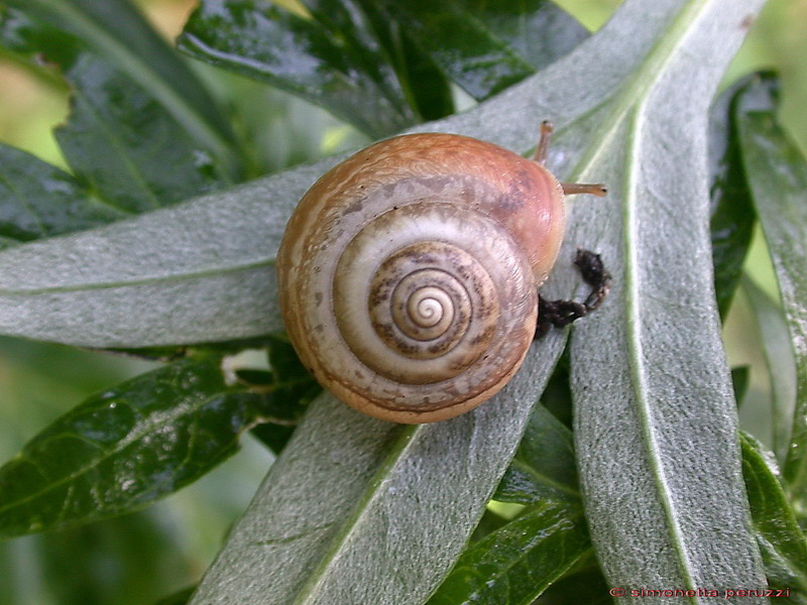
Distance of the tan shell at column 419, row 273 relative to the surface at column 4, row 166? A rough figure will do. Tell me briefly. They're about 0.02 m apart.
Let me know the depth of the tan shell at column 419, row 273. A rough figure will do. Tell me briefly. 0.05 m.
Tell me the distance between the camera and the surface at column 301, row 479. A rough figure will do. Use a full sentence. The camera is 0.05 m from the surface at column 301, row 479.
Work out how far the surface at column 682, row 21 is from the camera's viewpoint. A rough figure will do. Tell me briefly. Depth: 0.05 m.
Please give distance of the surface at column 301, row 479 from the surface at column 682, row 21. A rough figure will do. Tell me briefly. Roughly 0.03 m.
